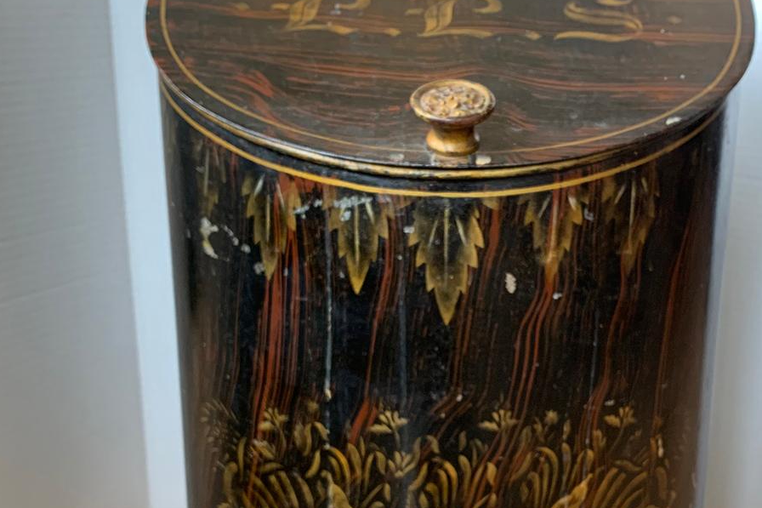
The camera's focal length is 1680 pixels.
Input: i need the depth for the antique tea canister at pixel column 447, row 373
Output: about 77.0 centimeters
